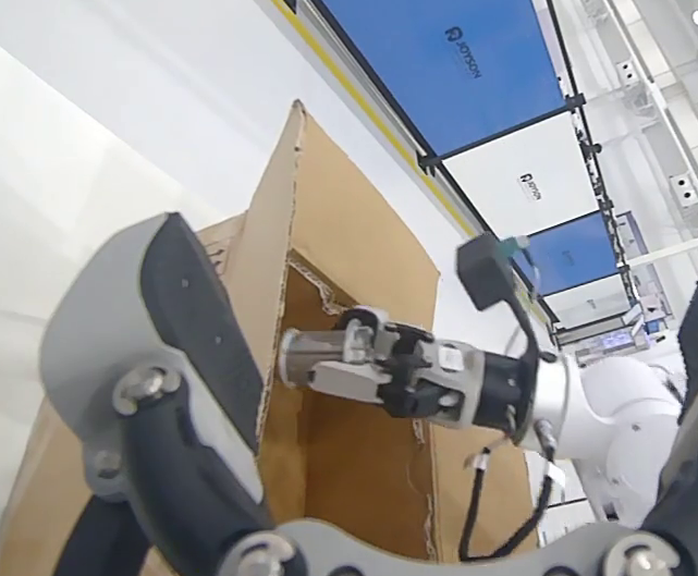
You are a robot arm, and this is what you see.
- Would you say the surface at [352, 131] lies more than 2 meters from where the camera is?
= Yep
- Would you say the box @ [364, 473] lies more than 1 meter from where the camera is?
= Nope
- Would you say the surface at [546, 415] lies more than 0.9 meters from where the camera is?
= Nope
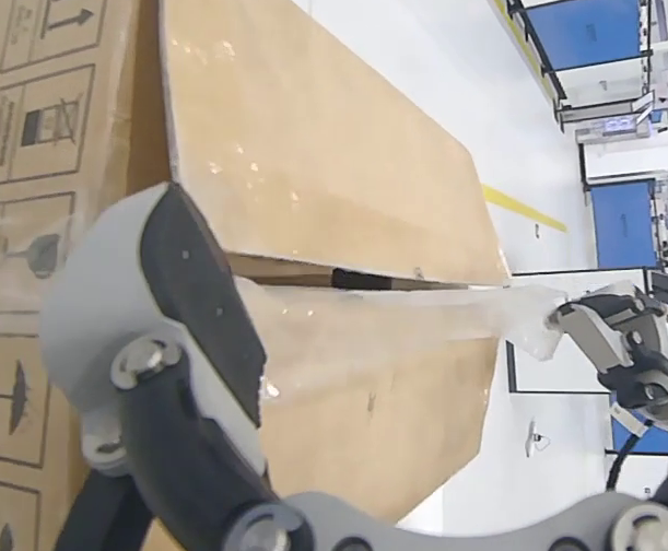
- Would you say the surface at [540, 208] lies more than 2 meters from where the camera is?
= Yep
- Would you say the box @ [300, 131] lies more than 0.32 meters from where the camera is?
= Nope
- Would you say the surface at [506, 79] lies more than 1 meter from where the camera is?
= Yep
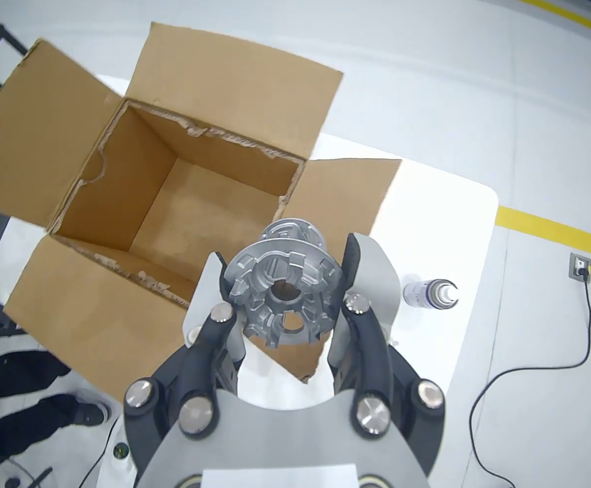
- Would you say the surface at [112, 164] lies more than 0.7 meters from where the camera is?
= Nope
- Would you say the surface at [473, 274] lies more than 0.97 meters from where the camera is?
= Nope
- Would you say the white spray can @ [428, 294] lies more than 0.8 meters from where the camera is?
= Nope
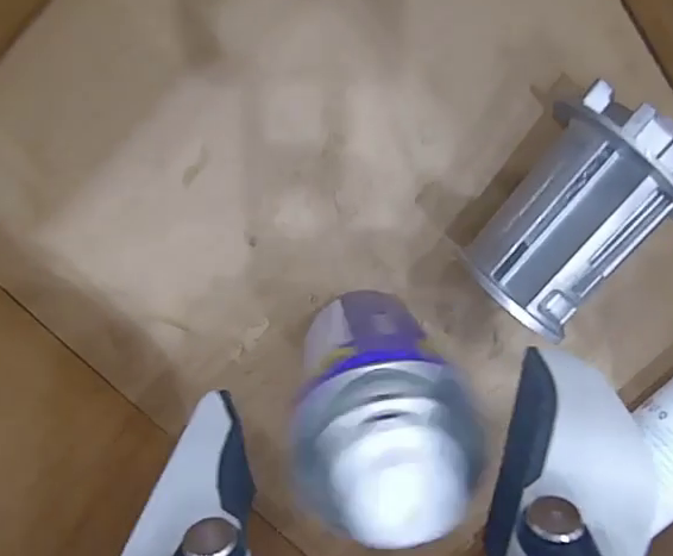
- Would you say the box floor @ [130, 132] lies more than 0.5 meters from where the camera is?
= Nope
- Would you say the surface at [495, 342] lies more than 0.4 meters from where the camera is?
= Nope
- Would you say the surface at [565, 80] lies more than 0.08 meters from where the camera is?
= Yep
